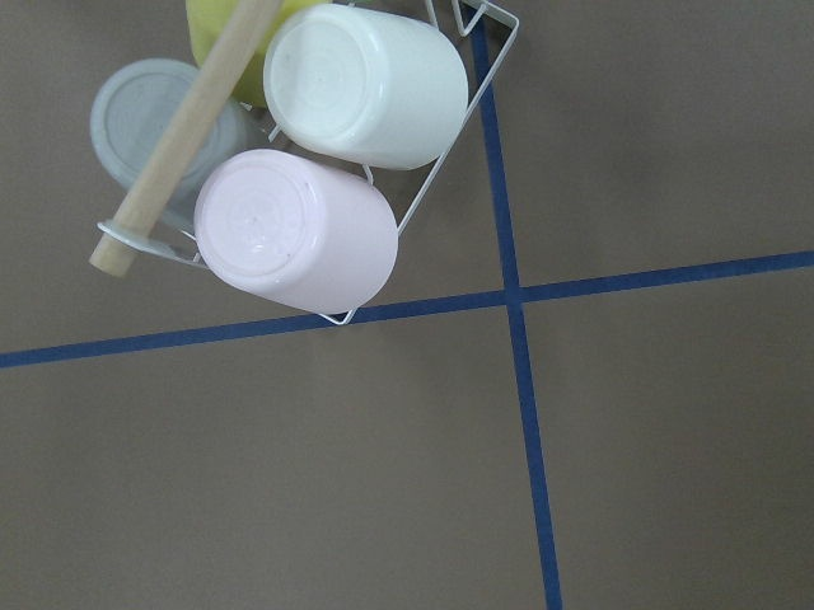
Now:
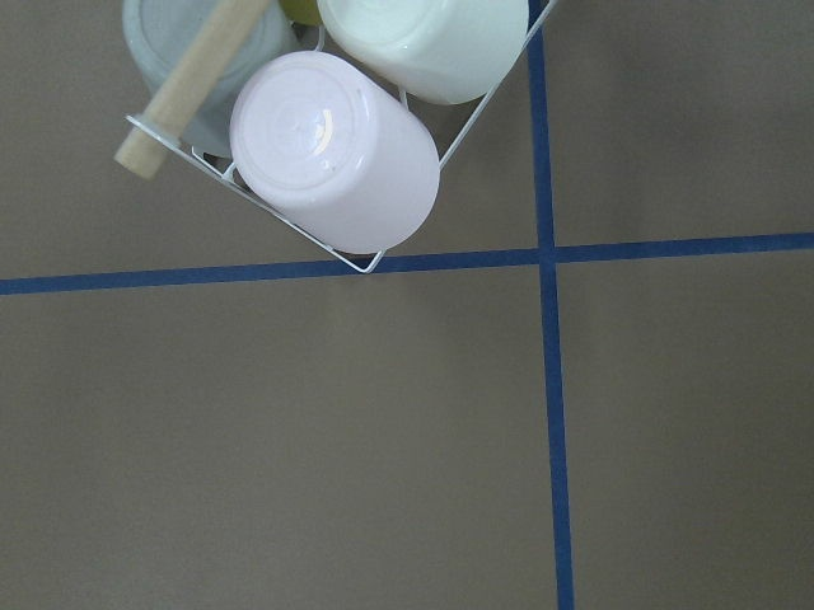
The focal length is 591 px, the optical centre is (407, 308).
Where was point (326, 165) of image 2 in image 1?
[282, 252]
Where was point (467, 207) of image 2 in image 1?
[434, 256]
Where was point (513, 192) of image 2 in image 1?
[476, 239]
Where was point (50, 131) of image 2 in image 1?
[39, 211]
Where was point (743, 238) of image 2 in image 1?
[698, 267]
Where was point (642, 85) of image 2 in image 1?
[591, 130]
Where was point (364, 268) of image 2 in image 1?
[340, 321]
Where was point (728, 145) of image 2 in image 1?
[676, 180]
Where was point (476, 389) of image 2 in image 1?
[455, 428]
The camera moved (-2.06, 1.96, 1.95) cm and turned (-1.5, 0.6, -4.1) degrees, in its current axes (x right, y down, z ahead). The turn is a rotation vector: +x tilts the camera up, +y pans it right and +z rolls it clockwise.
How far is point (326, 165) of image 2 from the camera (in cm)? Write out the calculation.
Same point in image 1: (282, 252)
Lens distortion: small
Corrected for the turn = (282, 252) rotated by (1.5, -0.6, 4.1) degrees = (280, 227)
Shift in y = 227 - 165 = 62 px
Pixels from centre = 227 - 308 = -81 px
Depth = (focal length · move down - pixels from centre · move ahead) / shift = (591 · 1.96 - (-81) · 1.95) / 62 = (1158.36 - (-157.95)) / 62 = 1316.31 / 62 = 21.2 cm
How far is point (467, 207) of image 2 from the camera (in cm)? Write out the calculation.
Same point in image 1: (434, 256)
Lens distortion: small
Corrected for the turn = (434, 256) rotated by (1.5, -0.6, 4.1) degrees = (432, 242)
Shift in x = 432 - 467 = -35 px
Pixels from centre = 432 - 407 = 25 px
Depth = (focal length · move right - pixels from centre · move ahead) / shift = (591 · (-2.06) - 25 · 1.95) / (-35) = (-1217.46 - 48.75) / (-35) = -1266.21 / (-35) = 36.2 cm
